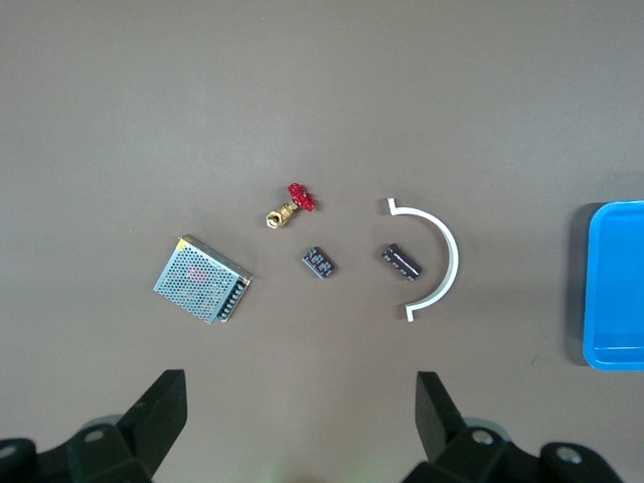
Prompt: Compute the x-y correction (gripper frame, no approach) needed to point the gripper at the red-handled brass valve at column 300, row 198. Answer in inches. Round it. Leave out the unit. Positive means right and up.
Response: -1, 4

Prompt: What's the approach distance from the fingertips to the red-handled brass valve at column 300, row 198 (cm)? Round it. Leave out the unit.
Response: 43

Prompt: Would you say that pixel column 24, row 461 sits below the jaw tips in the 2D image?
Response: yes

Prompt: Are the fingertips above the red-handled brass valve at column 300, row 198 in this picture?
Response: no

